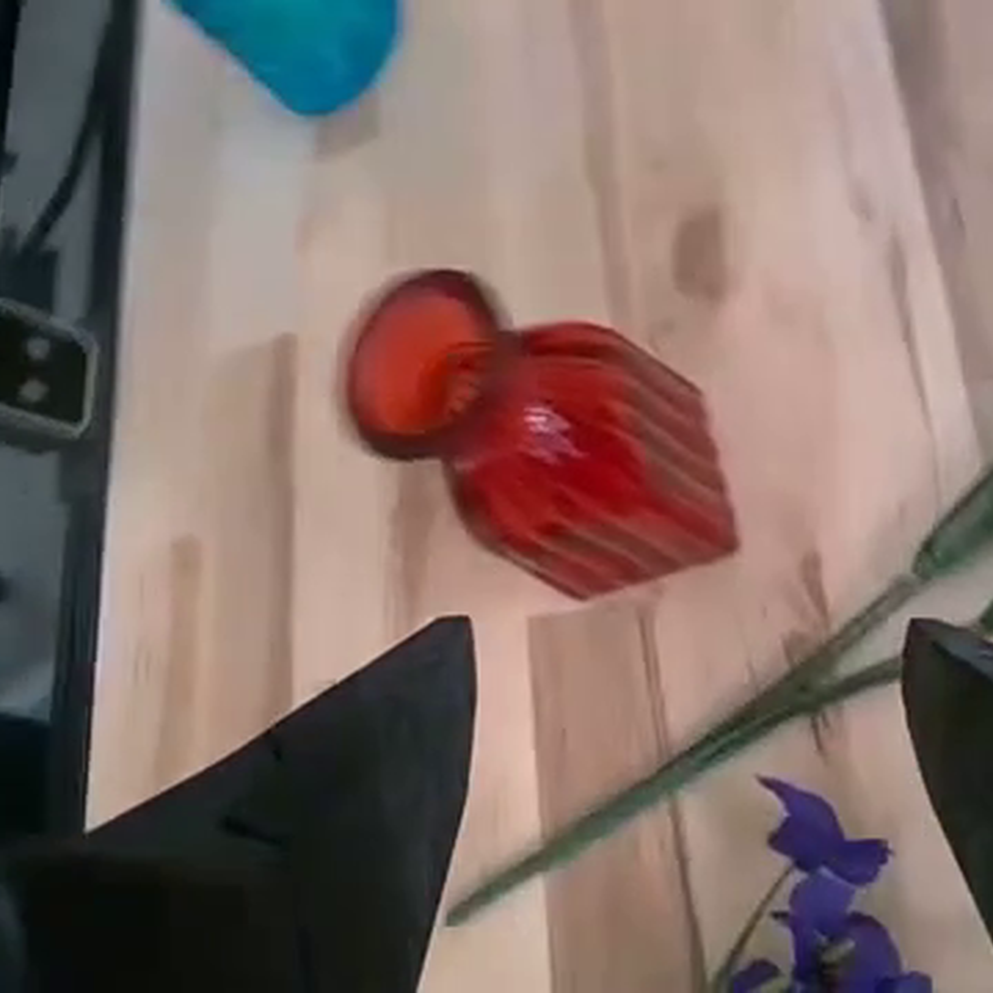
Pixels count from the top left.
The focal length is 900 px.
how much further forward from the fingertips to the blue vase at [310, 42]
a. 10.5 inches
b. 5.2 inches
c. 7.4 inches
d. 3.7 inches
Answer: a.
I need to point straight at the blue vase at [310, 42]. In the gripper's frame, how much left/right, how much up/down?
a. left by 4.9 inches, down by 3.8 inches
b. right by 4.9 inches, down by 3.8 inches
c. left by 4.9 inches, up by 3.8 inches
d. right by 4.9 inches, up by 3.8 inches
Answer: c.
